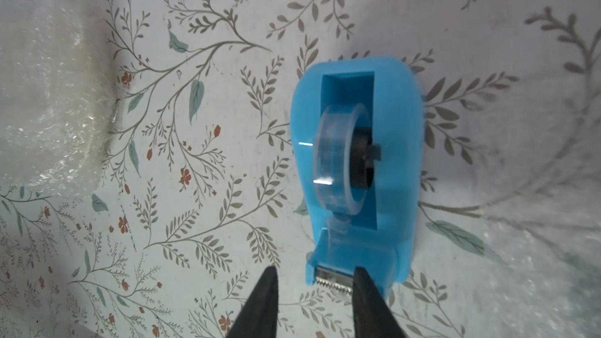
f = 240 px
With the gripper at the image centre, which of its sides is more likely to bump the bubble wrap seen at x=43, y=89, right or left? Answer: left
Is the bubble wrap seen at x=43, y=89 less or more of a hazard to an arm working on the left side of the view than to one on the right? Answer: more
